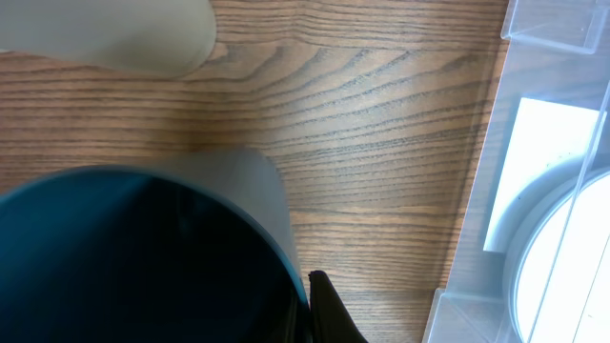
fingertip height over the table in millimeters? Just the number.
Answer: 146
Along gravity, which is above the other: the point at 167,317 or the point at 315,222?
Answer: point at 167,317
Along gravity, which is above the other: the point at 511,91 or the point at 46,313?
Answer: point at 46,313
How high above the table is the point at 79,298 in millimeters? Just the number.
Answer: 134
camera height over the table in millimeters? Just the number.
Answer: 234
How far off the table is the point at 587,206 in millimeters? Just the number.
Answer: 26
